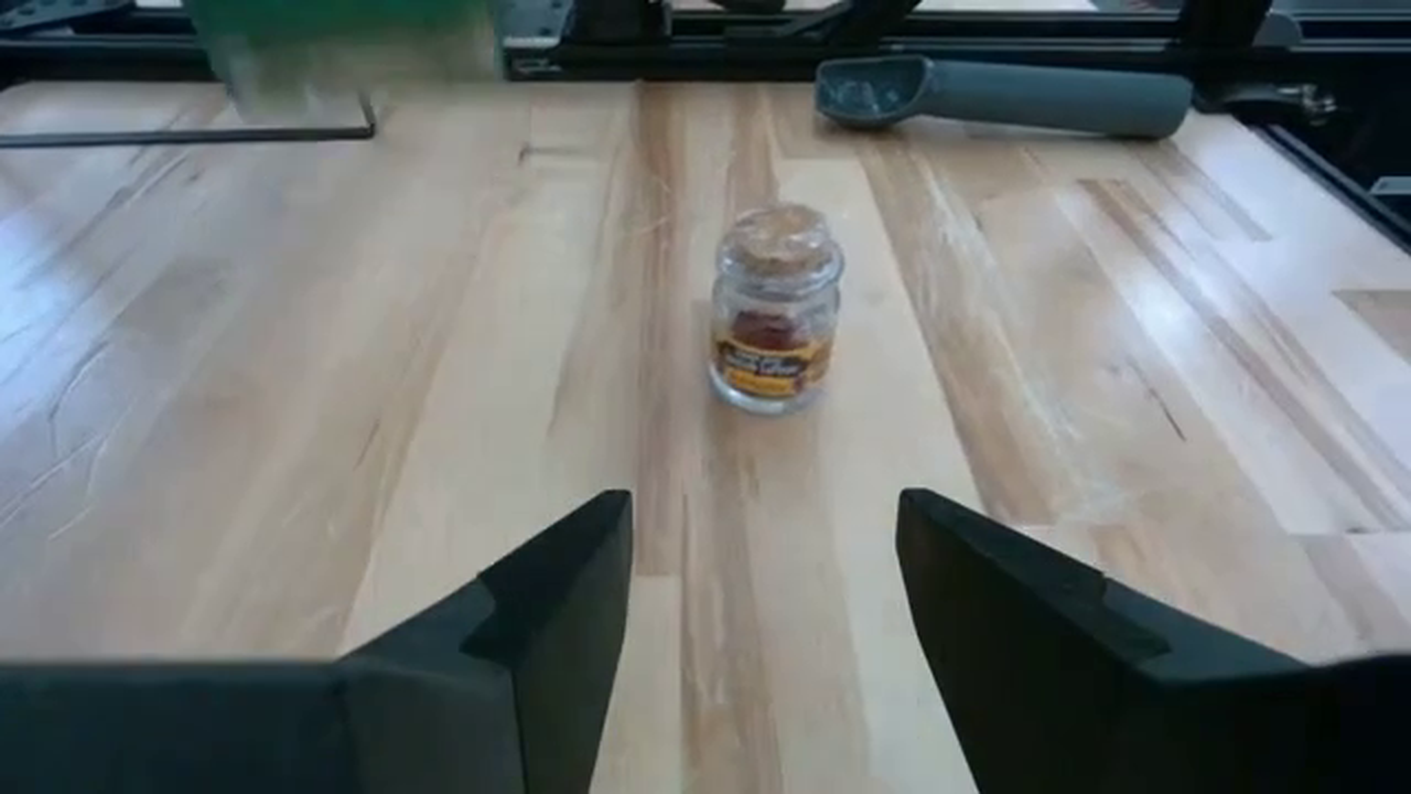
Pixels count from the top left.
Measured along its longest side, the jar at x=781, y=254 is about 67 millimetres.
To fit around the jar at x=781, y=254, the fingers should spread 40 millimetres.
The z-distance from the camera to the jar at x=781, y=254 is 209 millimetres.
